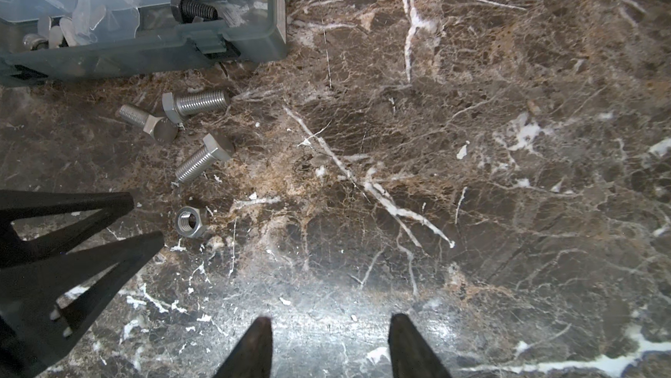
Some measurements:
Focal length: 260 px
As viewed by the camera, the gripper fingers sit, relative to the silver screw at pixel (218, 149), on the right.
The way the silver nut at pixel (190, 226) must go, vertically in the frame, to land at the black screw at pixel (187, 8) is up.
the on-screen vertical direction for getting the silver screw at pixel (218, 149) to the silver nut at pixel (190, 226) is down
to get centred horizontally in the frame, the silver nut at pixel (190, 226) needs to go right.
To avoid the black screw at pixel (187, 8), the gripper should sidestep right.
